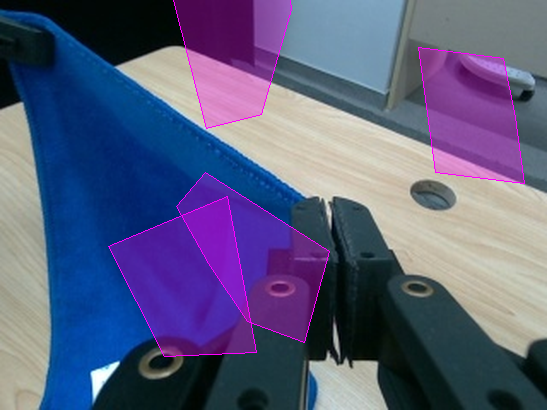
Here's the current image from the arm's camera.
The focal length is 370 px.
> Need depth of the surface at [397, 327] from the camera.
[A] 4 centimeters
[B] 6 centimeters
B
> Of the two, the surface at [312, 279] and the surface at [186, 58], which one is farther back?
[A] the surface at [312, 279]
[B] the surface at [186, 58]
B
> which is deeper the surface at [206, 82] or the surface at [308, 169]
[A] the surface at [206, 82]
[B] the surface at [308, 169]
A
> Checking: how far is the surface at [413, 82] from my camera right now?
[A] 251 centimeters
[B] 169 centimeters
B
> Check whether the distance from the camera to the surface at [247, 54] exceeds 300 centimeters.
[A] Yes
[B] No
B
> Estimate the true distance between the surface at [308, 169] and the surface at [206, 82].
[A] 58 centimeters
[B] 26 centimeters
B
